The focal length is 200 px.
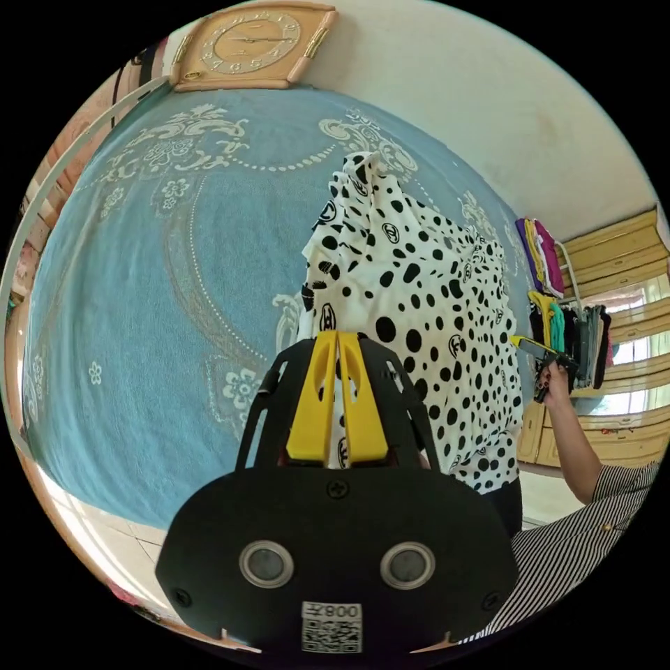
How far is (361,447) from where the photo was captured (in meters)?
0.064

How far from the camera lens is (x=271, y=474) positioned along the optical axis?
1.94 inches

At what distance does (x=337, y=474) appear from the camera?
0.166 ft

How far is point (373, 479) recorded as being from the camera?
0.049 meters

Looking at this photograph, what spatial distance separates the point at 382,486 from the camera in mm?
47

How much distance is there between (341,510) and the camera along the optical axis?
0.042 meters

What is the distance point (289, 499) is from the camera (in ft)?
0.143

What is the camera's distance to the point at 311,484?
48 millimetres
